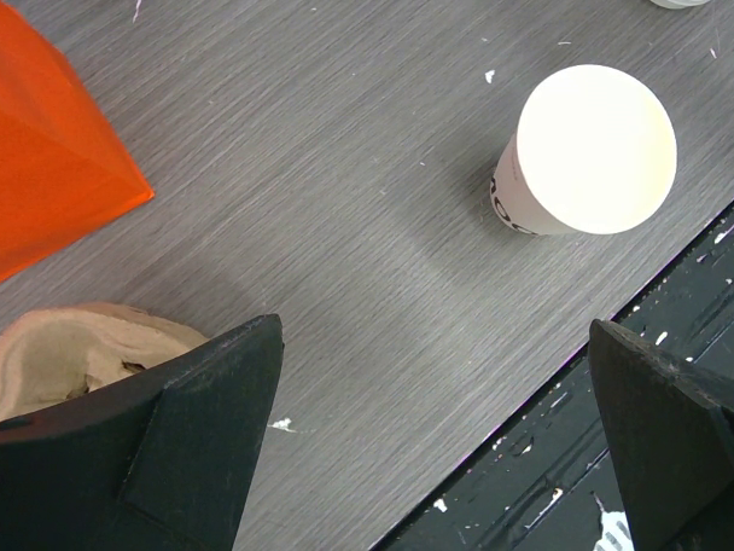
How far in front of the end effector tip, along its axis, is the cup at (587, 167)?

12.7 cm

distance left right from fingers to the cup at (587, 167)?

Right 7.6 cm

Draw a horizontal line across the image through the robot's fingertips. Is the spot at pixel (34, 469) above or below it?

Below

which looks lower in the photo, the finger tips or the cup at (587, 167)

The finger tips

